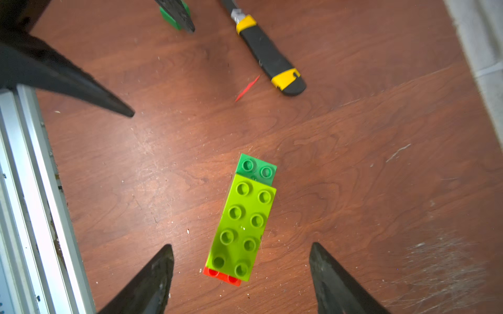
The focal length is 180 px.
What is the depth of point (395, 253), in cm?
28.6
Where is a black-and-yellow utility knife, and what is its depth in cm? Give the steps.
Position in the image: (269, 57)
Edges: (252, 53), (270, 39)
Apparent span = sqrt((270 - 252)^2 + (53 - 39)^2) = 23 px
Real span ≈ 3.6 cm
Depth = focal length * real span / apparent span = 180 * 3.6 / 23 = 28.2 cm
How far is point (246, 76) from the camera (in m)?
0.283
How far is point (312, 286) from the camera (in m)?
0.276
